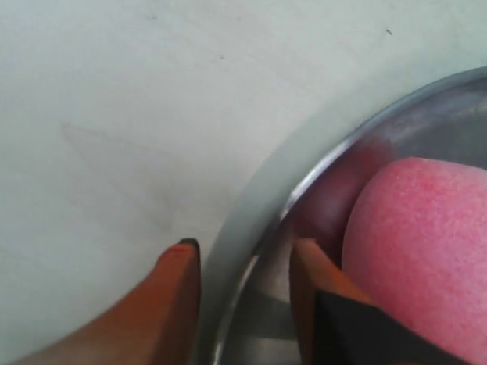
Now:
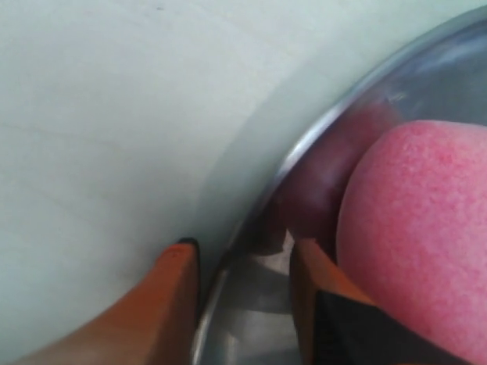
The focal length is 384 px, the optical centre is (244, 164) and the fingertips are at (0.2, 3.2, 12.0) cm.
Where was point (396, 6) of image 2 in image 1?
[402, 65]
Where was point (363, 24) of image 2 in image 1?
[374, 77]
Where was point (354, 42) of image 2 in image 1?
[366, 91]
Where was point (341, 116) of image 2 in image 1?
[350, 149]
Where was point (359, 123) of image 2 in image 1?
[364, 158]
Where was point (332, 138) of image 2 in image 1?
[341, 168]
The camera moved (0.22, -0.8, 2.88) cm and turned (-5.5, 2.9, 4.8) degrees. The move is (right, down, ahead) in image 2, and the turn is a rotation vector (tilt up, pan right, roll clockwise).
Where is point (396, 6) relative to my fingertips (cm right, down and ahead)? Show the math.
Same point in image 1: (402, 65)
Lens distortion: small
Corrected for the turn = (402, 65) rotated by (5.5, -2.9, -4.8) degrees = (374, 14)
Shift in x = 374 - 396 = -22 px
Pixels from centre = 374 - 244 = 130 px
Depth = (focal length * move right - pixels from centre * move ahead) / shift = (384 * 0.22 - 130 * 2.88) / (-22) = (84.48 - 374.4) / (-22) = -289.92 / (-22) = 13.2 cm
Right of the camera = (x - centre x) * depth / focal length = (396 - 244) * 13.2 / 384 = 5.2 cm
Down from the camera = (y - centre y) * depth / focal length = (6 - 164) * 13.2 / 384 = -5.4 cm
From the fingertips = (right, down, depth) - fingertips = (5.2, -5.4, 13.2) - (0.2, 3.2, 12.0) = (5.0, -8.6, 1.2) cm
Between the fingers? no
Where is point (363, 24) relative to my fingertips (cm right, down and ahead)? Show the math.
Same point in image 1: (374, 77)
Lens distortion: small
Corrected for the turn = (374, 77) rotated by (5.5, -2.9, -4.8) degrees = (347, 29)
Shift in x = 347 - 363 = -16 px
Pixels from centre = 347 - 244 = 103 px
Depth = (focal length * move right - pixels from centre * move ahead) / shift = (384 * 0.22 - 103 * 2.88) / (-16) = (84.48 - 296.64) / (-16) = -212.16 / (-16) = 13.3 cm
Right of the camera = (x - centre x) * depth / focal length = (363 - 244) * 13.3 / 384 = 4.1 cm
Down from the camera = (y - centre y) * depth / focal length = (24 - 164) * 13.3 / 384 = -4.8 cm
From the fingertips = (right, down, depth) - fingertips = (4.1, -4.8, 13.3) - (0.2, 3.2, 12.0) = (3.9, -8.0, 1.3) cm
Between the fingers? no
